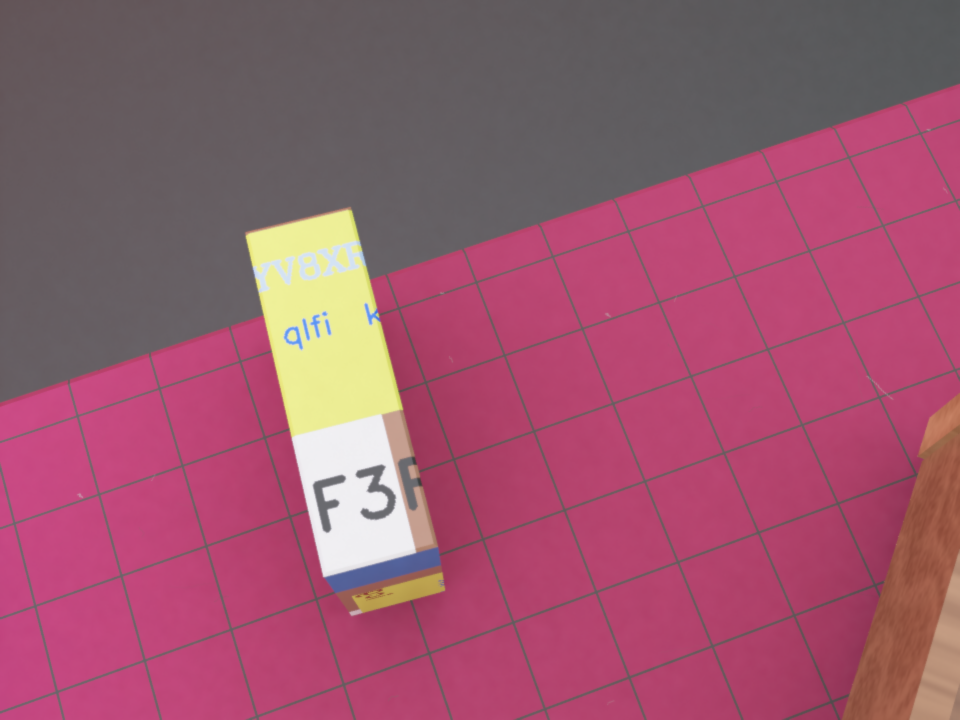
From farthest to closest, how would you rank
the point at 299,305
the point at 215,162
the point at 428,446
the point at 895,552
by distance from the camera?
the point at 215,162
the point at 428,446
the point at 895,552
the point at 299,305

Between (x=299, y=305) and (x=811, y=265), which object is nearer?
(x=299, y=305)

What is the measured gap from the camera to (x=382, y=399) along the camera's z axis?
1.005ft

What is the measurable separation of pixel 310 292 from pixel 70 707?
135mm

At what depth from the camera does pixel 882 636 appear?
33.1 cm

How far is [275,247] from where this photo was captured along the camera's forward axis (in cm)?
31.8

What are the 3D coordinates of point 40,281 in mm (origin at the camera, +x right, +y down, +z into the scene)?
(-471, -84, 1397)

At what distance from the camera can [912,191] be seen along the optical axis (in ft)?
1.314

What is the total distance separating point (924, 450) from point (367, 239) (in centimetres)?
109.8

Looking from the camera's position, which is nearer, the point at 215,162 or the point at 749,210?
the point at 749,210

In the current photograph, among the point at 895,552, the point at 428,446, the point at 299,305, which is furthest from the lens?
the point at 428,446

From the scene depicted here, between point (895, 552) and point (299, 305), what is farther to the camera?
point (895, 552)

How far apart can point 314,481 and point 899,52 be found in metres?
1.349

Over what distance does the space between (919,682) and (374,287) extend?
0.621 ft

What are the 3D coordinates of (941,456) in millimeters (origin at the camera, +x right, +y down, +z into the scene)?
(121, 25, 342)

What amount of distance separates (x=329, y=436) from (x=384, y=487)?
0.018 metres

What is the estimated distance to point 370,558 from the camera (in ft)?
0.967

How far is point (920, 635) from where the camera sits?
29.9 centimetres

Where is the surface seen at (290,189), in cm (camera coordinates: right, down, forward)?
(-20.8, -18.7, 143.2)

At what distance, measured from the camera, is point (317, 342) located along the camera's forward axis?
1.020ft

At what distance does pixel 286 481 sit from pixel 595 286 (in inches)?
4.24

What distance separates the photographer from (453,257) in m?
0.394

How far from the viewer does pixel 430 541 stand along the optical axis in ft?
0.971
